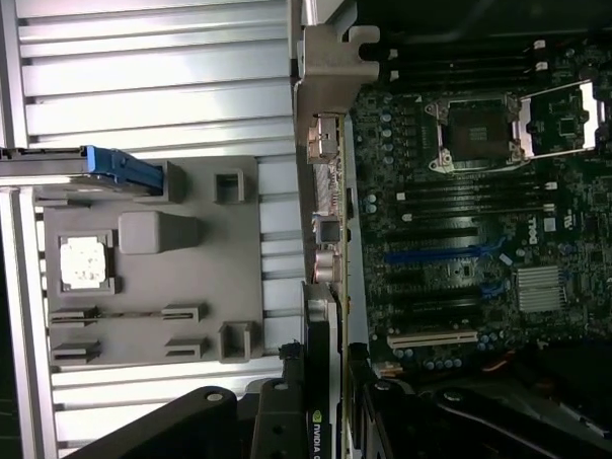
<question>Give the depth of the spot at x=334, y=401 relative to the camera. Answer in metres.</question>
<answer>0.139 m</answer>
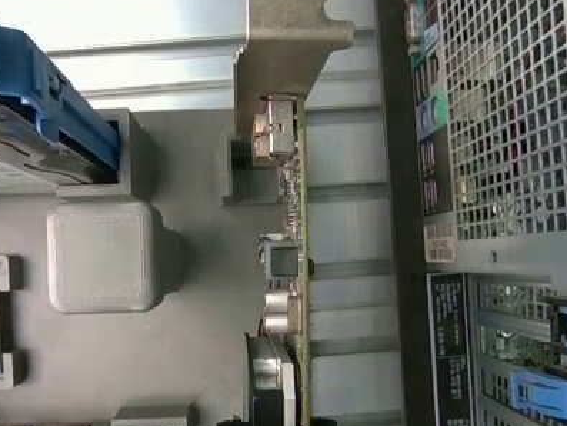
<question>Give the depth of the spot at x=524, y=36 relative to the camera. Answer in metres.</question>
<answer>0.182 m</answer>
